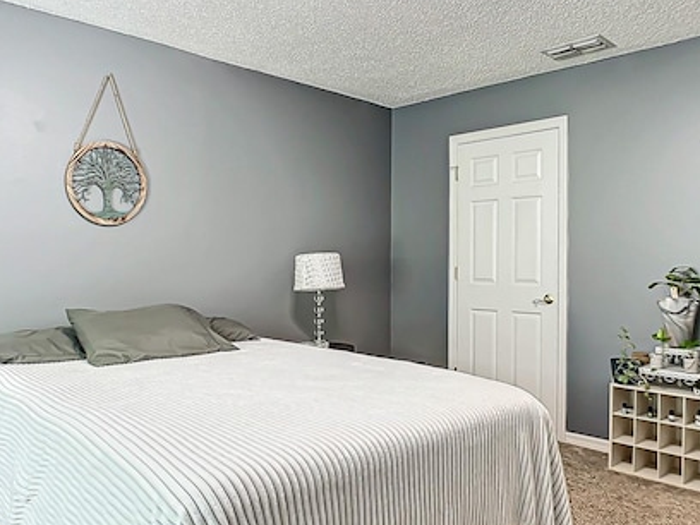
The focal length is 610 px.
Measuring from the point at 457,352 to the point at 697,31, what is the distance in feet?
8.01

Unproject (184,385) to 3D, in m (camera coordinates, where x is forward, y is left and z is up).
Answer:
(2.21, 0.62, -0.45)

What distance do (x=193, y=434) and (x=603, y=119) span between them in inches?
132

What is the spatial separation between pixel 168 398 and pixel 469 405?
3.23 feet

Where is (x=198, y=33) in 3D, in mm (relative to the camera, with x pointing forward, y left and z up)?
(3330, 835, 1248)

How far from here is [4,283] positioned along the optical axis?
113 inches

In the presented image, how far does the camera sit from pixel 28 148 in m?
2.97

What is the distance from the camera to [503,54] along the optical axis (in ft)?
12.5

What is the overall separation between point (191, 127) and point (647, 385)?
9.68 ft

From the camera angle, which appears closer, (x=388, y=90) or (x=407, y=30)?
(x=407, y=30)

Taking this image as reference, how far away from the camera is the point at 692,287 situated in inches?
141

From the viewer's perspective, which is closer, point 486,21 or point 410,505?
point 410,505

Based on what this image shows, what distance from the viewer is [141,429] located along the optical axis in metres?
1.61

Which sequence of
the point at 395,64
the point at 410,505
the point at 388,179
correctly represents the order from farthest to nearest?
the point at 388,179 → the point at 395,64 → the point at 410,505

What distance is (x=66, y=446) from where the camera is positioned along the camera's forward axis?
62.4 inches

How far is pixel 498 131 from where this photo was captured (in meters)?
4.43

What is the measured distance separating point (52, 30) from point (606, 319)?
358 cm

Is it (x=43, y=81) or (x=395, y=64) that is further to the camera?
(x=395, y=64)

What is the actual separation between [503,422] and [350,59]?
2573 millimetres

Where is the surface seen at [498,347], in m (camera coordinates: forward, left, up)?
(4.43, -1.03, -0.60)

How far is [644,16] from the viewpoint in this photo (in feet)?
10.8

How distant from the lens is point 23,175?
294cm

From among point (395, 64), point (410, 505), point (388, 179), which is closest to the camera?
point (410, 505)
